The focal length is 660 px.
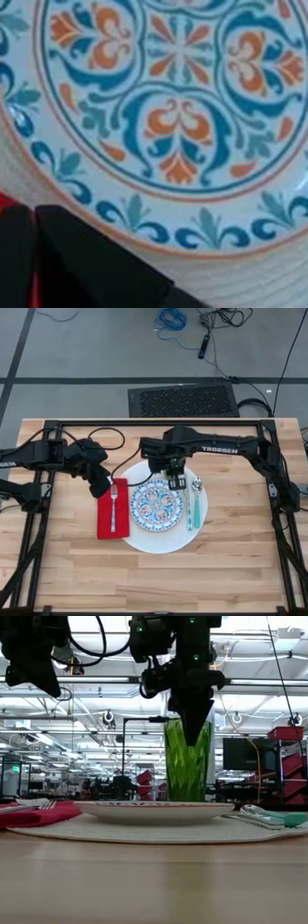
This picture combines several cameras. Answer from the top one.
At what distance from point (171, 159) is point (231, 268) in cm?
5.8

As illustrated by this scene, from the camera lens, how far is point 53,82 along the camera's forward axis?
0.302 meters

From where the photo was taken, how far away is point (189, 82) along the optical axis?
13.12 inches

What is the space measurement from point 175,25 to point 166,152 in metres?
0.065

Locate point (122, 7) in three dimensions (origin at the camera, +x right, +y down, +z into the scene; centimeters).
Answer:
(-1.6, -7.2, 32.6)

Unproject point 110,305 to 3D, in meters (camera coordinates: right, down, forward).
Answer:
(-0.005, 0.016, 0.072)

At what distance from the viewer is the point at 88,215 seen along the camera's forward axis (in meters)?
0.288

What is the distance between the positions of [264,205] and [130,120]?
0.073m

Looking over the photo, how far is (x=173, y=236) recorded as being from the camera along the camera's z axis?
11.99 inches

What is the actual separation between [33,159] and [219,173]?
9.3cm

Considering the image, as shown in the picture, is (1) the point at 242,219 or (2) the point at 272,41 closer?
(1) the point at 242,219

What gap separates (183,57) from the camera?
0.334 metres

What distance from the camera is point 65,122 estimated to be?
0.982 feet

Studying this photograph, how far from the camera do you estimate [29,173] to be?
293 mm

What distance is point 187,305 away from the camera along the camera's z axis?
0.075 meters

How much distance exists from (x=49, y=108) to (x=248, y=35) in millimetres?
115

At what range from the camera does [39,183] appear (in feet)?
0.964

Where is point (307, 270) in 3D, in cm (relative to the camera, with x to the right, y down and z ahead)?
(6.9, 5.5, 34.5)

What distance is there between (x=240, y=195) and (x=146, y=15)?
0.097m
